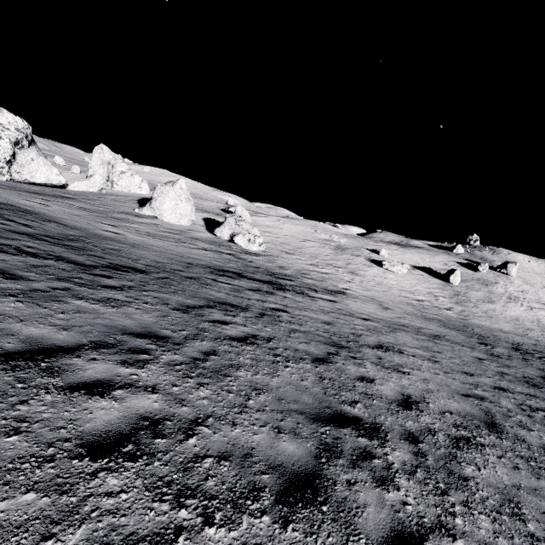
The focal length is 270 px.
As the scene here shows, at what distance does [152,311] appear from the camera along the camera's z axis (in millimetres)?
7035

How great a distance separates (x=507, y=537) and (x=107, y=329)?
6.85 m

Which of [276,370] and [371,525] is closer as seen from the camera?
[371,525]

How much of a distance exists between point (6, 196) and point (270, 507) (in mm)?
24930

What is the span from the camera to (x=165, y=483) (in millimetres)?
2744

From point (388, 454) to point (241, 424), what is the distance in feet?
7.81

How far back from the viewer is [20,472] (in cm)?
243

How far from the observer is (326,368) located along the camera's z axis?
684 centimetres

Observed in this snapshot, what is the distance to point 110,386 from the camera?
12.6 ft

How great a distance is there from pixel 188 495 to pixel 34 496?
1278 millimetres

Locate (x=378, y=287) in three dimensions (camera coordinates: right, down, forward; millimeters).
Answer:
(11812, 1660, 30359)

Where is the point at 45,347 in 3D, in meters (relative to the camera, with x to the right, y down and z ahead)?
(-3.54, 1.16, 4.25)

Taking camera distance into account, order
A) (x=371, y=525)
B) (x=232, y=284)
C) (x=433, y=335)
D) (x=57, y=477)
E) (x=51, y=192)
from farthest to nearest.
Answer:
1. (x=51, y=192)
2. (x=433, y=335)
3. (x=232, y=284)
4. (x=371, y=525)
5. (x=57, y=477)

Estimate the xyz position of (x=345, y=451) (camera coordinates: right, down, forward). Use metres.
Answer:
(1.07, 2.64, 4.02)

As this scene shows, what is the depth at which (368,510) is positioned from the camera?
10.3 feet

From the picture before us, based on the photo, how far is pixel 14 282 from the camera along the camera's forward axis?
6.17 metres

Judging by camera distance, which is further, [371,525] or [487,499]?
[487,499]

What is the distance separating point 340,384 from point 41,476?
5245 mm

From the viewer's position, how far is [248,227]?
27594 mm

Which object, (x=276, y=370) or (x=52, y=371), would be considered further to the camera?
(x=276, y=370)

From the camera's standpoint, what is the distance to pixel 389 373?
7.77 metres

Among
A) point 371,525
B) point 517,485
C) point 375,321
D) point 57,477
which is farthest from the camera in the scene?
point 375,321

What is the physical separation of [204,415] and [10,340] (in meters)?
3.19
